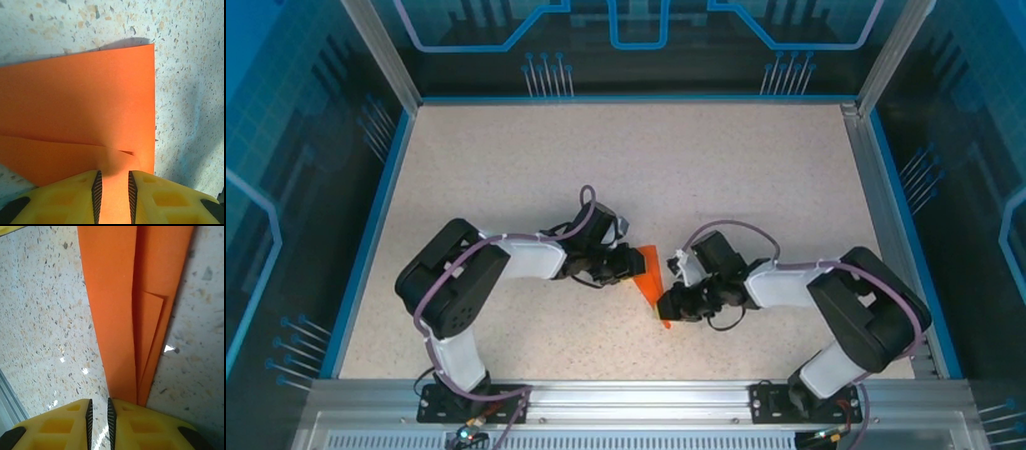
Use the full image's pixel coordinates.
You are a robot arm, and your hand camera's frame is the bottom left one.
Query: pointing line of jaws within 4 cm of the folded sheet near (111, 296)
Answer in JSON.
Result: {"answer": false}
